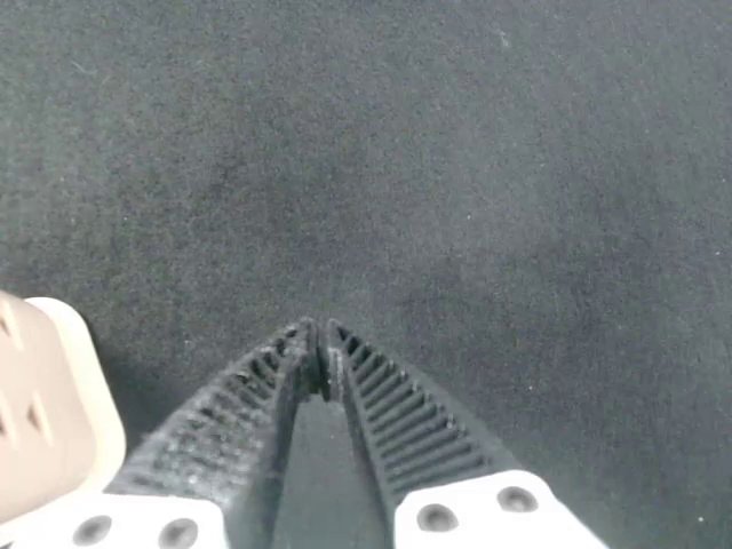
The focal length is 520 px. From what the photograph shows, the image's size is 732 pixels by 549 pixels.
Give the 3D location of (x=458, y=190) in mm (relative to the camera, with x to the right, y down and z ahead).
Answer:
(40, -31, 211)

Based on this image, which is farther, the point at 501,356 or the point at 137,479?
the point at 501,356

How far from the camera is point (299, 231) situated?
0.659ft

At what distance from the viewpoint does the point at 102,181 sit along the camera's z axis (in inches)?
7.91

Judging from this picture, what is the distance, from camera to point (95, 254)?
0.19m

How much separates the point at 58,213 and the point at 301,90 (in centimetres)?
10.5

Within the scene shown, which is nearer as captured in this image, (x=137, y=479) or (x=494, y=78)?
(x=137, y=479)

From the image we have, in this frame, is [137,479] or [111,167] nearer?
[137,479]

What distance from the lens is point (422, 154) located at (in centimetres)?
21.3

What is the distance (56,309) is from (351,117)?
0.13 meters

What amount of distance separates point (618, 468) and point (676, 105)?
153 mm

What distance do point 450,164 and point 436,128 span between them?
1.7 centimetres

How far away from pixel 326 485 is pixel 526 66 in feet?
0.62

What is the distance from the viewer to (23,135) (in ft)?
0.67

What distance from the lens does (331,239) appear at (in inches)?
7.92

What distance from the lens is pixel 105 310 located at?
189 mm

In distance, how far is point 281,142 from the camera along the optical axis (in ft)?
0.69

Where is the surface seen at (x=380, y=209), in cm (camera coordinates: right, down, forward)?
(0.8, -2.3, 20.6)

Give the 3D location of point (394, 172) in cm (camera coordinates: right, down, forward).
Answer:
(1.4, -3.9, 21.1)

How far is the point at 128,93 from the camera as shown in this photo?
0.690ft

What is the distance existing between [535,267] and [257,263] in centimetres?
10.9
